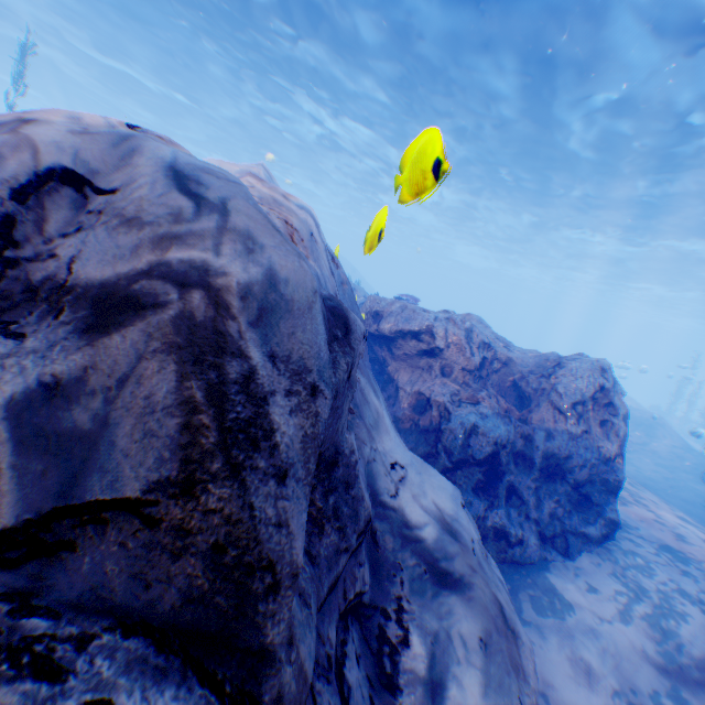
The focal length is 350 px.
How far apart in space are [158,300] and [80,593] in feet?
3.53

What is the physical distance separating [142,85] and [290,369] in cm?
3559

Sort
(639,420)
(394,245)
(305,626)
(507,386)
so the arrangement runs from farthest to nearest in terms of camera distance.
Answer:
(394,245), (639,420), (507,386), (305,626)

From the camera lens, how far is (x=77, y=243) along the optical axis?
160cm

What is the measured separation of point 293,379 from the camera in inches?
62.7

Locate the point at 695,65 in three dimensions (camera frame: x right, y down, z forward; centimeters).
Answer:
(1024, -857, 1052)

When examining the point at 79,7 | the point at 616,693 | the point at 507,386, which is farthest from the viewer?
the point at 79,7

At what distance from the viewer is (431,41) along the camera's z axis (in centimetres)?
1291

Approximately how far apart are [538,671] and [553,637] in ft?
1.62

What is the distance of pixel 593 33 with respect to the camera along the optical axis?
10547 millimetres

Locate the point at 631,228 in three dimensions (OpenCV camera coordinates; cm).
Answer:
(1907, -846, 2408)

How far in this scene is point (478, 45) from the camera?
1241 cm

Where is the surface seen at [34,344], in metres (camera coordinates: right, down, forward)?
(-1.18, -0.03, 1.31)

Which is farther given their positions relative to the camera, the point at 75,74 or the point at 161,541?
the point at 75,74

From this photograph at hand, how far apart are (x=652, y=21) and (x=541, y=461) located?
12.5 metres

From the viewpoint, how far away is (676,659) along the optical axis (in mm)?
4328

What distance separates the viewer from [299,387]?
1.60m

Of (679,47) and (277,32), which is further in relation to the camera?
(277,32)

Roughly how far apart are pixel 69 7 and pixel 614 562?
31488 mm

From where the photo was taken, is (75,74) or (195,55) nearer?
(195,55)

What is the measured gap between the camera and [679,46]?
33.1 ft

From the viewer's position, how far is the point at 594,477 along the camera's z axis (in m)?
5.98

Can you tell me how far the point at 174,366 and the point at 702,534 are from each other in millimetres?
10447
